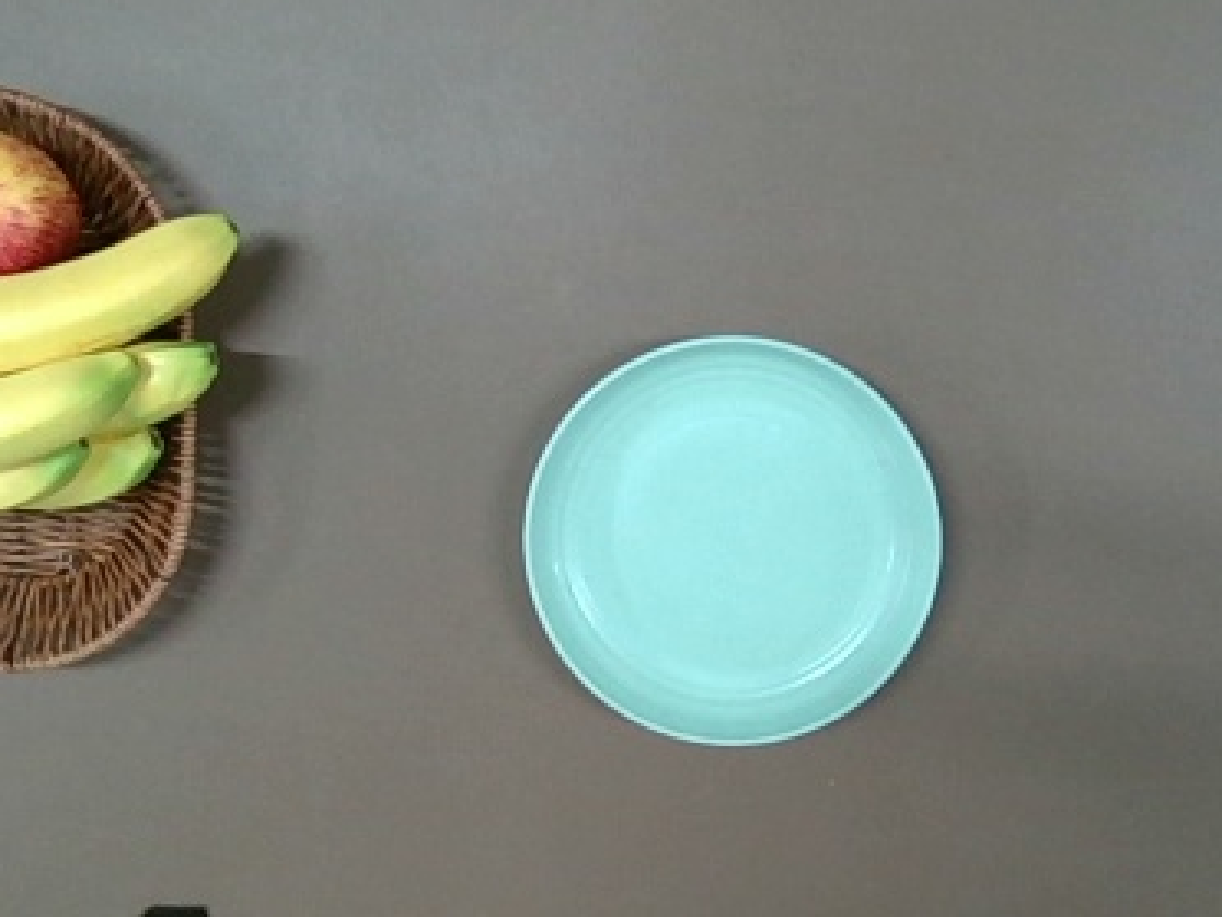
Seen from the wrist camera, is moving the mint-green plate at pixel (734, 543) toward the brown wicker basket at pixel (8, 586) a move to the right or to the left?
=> left
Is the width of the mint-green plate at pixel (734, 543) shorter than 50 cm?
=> yes
